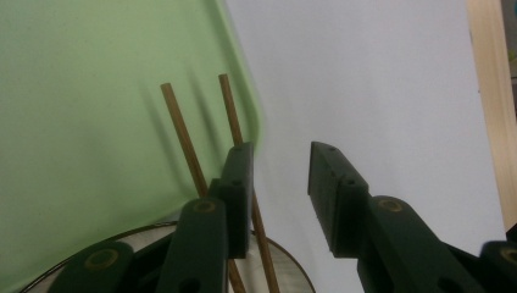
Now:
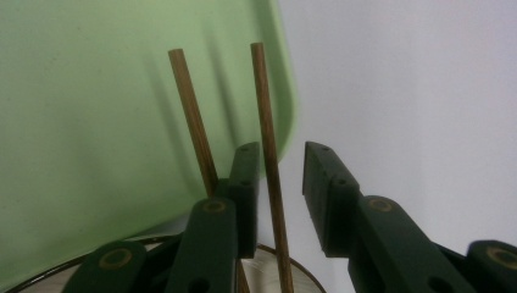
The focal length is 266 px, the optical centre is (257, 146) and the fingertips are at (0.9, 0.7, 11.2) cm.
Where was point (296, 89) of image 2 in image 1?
[262, 105]
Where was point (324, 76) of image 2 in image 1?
[284, 93]
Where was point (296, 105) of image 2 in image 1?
[263, 117]
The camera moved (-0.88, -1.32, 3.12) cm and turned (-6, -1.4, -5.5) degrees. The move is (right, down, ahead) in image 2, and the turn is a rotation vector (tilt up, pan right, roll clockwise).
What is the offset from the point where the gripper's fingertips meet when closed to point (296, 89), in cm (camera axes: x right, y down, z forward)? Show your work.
In image 1: (262, 105)
Lens distortion: small
With the camera's turn undone = (262, 105) rotated by (6, 1.4, 5.5) degrees = (274, 77)
Parallax in x = 274 - 296 = -22 px
Pixels from centre = 274 - 257 = 17 px
Depth = (focal length * move right - pixels from centre * move ahead) / parallax = (266 * (-0.88) - 17 * 3.12) / (-22) = (-234.08 - 53.04) / (-22) = -287.12 / (-22) = 13.1 cm
Right of the camera = (x - centre x) * depth / focal length = (296 - 257) * 13.1 / 266 = 1.9 cm
Down from the camera = (y - centre y) * depth / focal length = (89 - 146) * 13.1 / 266 = -2.8 cm
Offset = (right, down, depth) - fingertips = (1.9, -2.8, 13.1) - (0.9, 0.7, 11.2) = (1.0, -3.5, 1.9) cm
Between the fingers? no
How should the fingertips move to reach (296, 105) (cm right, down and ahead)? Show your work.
In image 1: (263, 117)
Lens distortion: small
With the camera's turn undone = (263, 117) rotated by (6, 1.4, 5.5) degrees = (274, 89)
Parallax in x = 274 - 296 = -22 px
Pixels from centre = 274 - 257 = 17 px
Depth = (focal length * move right - pixels from centre * move ahead) / parallax = (266 * (-0.88) - 17 * 3.12) / (-22) = (-234.08 - 53.04) / (-22) = -287.12 / (-22) = 13.1 cm
Right of the camera = (x - centre x) * depth / focal length = (296 - 257) * 13.1 / 266 = 1.9 cm
Down from the camera = (y - centre y) * depth / focal length = (105 - 146) * 13.1 / 266 = -2.0 cm
Offset = (right, down, depth) - fingertips = (1.9, -2.0, 13.1) - (0.9, 0.7, 11.2) = (1.0, -2.7, 1.9) cm
Between the fingers? no
